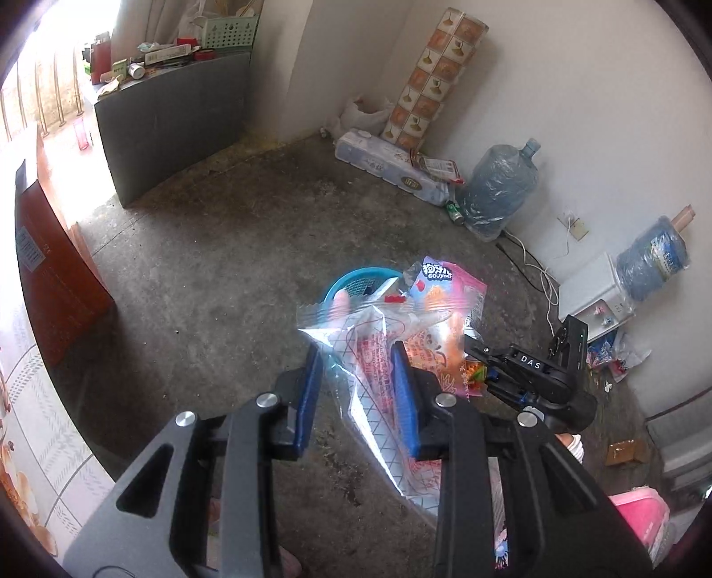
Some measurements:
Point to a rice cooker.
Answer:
Not visible
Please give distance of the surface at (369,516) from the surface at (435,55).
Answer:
146.4 centimeters
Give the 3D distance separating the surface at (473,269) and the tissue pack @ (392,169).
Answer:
50.9 centimeters
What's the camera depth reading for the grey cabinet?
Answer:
58.7 centimeters
